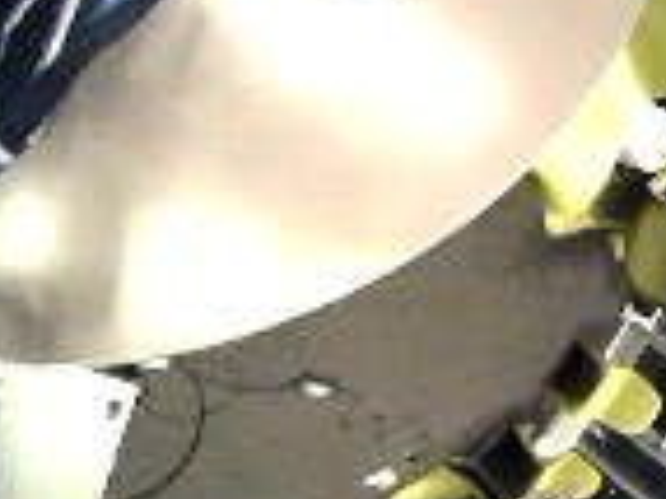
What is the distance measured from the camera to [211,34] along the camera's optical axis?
0.418 ft

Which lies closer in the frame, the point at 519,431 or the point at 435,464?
the point at 435,464

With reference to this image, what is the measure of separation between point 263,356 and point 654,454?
3.49m

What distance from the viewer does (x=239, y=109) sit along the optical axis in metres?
0.15

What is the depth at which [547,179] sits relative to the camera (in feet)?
2.40

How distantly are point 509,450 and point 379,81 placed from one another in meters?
3.10

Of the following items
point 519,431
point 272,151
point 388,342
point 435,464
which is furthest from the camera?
point 519,431

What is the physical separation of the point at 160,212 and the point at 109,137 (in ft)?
0.13

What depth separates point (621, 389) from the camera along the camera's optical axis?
78.09 inches

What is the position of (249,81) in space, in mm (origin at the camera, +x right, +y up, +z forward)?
(-39, 70, 141)

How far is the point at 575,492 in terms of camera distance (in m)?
2.09

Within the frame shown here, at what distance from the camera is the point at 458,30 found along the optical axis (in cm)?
15.7

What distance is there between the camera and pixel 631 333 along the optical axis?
2.55 m

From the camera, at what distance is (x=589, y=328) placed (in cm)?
222.5

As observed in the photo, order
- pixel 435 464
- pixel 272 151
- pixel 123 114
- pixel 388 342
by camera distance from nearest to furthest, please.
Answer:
pixel 123 114 → pixel 272 151 → pixel 388 342 → pixel 435 464

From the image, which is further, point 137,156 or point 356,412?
point 356,412

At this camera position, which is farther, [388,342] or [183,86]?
[388,342]

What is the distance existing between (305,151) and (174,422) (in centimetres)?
139.1

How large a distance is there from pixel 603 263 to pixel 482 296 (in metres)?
1.17

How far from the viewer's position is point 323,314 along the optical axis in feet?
4.01

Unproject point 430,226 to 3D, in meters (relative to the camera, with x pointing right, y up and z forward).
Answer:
(0.060, 0.014, 0.212)

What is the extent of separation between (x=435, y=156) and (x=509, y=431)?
9.857 feet

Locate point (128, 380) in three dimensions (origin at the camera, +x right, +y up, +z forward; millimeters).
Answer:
(-167, -105, 264)
